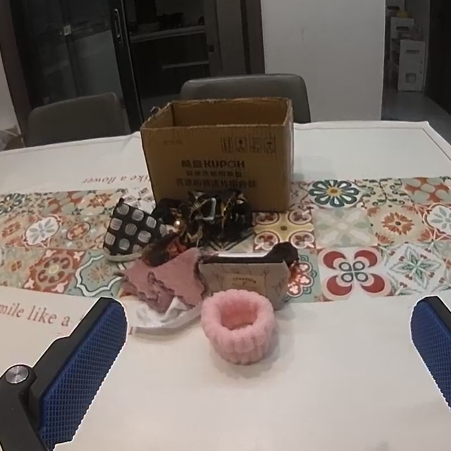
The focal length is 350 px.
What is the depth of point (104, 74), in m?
1.752
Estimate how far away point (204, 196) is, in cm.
54.3
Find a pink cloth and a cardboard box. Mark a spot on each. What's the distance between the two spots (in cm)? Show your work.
Pink cloth: pixel (236, 320), depth: about 36.3 cm
Cardboard box: pixel (198, 144), depth: about 51.3 cm
Difference across the image: about 22.5 cm
Depth difference = 51.3 - 36.3 = 15.0 cm
Distance = sqrt(difference across the image^2 + depth difference^2) = sqrt(22.5^2 + 15.0^2) = 27.0 cm
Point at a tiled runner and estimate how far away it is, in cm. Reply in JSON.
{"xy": [364, 236], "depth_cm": 51.0}
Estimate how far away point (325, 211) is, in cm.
56.8
